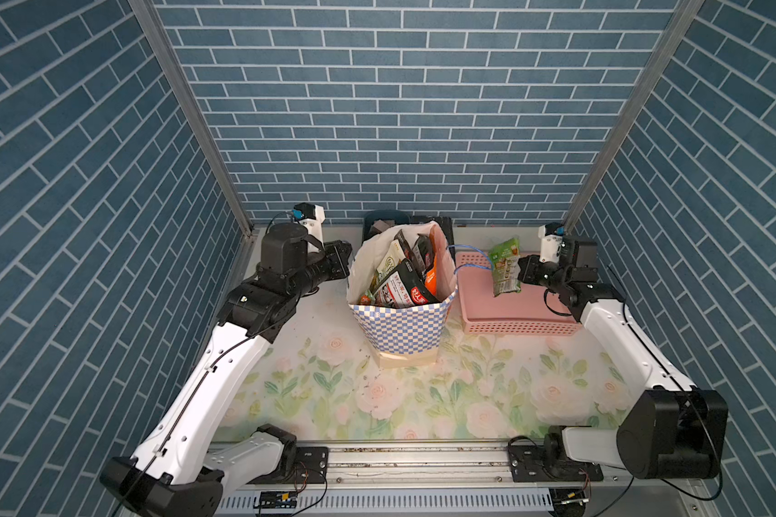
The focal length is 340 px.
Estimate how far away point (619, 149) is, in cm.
99.9
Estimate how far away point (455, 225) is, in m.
1.277
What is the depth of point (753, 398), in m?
0.623
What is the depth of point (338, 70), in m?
0.859
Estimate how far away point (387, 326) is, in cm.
74.6
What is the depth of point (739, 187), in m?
0.648
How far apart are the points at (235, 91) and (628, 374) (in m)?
1.063
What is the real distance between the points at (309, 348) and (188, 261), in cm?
40.8
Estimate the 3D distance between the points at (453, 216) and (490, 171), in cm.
22.3
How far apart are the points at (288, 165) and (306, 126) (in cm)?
15.8
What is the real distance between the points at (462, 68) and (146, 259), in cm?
88.6
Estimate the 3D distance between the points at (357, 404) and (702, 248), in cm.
86.2
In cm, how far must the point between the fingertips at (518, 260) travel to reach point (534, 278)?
11.0
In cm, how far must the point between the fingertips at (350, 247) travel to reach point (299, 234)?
20.2
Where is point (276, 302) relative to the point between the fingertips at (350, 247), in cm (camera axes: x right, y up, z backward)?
-7.2, -8.1, 23.1
